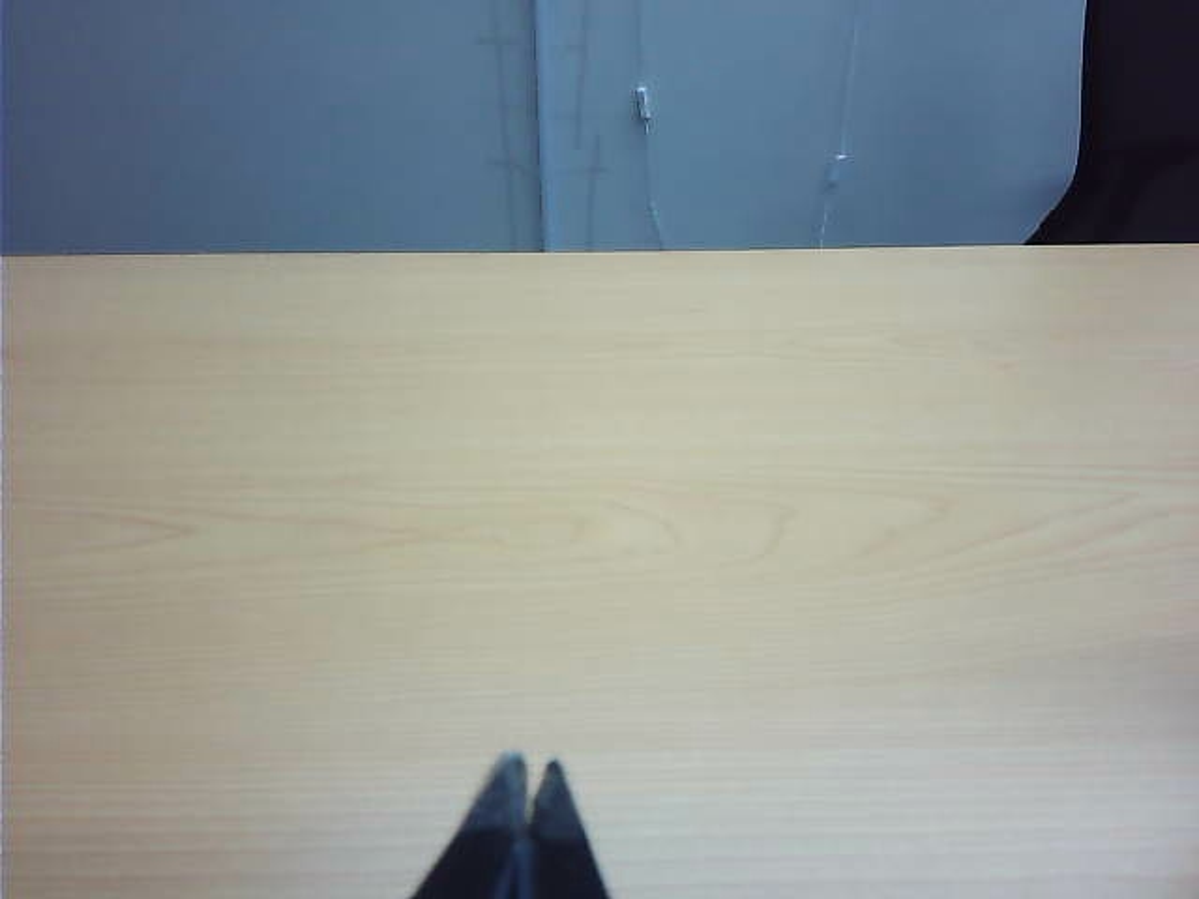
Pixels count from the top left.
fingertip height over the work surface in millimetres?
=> Approximately 155 millimeters.
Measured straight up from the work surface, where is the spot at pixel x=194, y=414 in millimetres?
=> Approximately 0 millimeters.
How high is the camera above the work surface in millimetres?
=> Approximately 237 millimeters.
